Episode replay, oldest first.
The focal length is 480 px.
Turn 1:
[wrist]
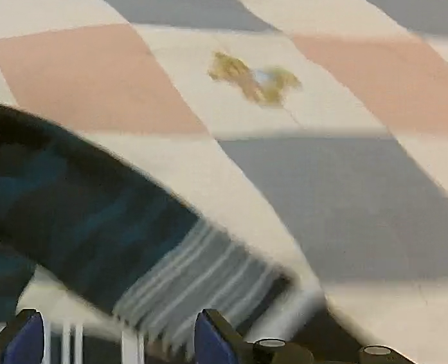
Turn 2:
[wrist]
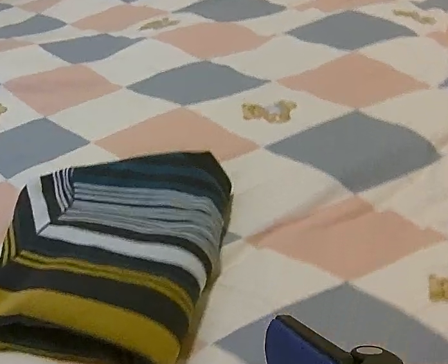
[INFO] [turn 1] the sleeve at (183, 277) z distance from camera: 10.7 inches
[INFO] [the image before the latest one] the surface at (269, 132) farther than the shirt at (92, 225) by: 2.8 inches
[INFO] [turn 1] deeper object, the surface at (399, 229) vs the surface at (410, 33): the surface at (410, 33)
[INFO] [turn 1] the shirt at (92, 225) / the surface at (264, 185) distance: 4.6 inches
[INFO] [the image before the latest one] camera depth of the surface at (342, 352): 9.2 inches
